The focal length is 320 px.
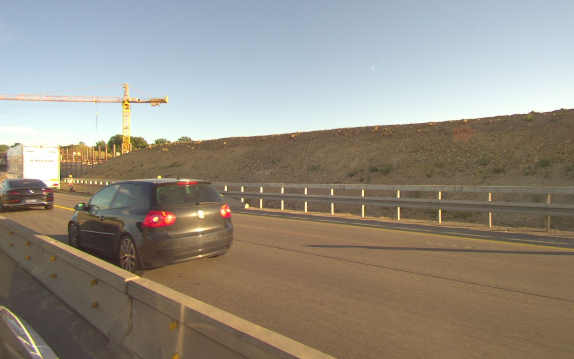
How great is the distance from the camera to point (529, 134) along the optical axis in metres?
15.5

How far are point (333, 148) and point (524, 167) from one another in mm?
11310

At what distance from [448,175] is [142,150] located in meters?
39.7

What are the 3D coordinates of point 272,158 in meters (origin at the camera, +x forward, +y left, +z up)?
(24.95, 1.14, 1.54)

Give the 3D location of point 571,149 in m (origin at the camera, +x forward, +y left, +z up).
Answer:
(13.69, -11.93, 1.22)

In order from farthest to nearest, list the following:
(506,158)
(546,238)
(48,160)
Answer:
(48,160)
(506,158)
(546,238)

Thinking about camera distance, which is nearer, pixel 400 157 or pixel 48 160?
pixel 400 157

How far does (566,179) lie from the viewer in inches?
489

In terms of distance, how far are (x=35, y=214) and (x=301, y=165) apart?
1472cm

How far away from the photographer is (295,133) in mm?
27689

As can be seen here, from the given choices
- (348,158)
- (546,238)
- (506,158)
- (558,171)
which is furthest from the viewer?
(348,158)

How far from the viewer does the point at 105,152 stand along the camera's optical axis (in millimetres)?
56018

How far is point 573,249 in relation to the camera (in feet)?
20.1

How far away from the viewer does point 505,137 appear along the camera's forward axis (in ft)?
52.9

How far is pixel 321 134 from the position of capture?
25.3 metres

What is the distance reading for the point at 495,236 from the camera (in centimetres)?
760

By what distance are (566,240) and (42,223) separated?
14333mm

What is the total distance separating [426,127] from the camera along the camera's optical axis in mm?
20365

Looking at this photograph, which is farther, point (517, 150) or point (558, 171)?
point (517, 150)

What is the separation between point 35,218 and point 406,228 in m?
12.9

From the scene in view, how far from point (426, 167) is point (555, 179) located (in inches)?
203

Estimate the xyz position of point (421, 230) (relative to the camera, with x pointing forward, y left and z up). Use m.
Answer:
(8.59, -3.56, -1.30)

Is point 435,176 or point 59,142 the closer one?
point 435,176
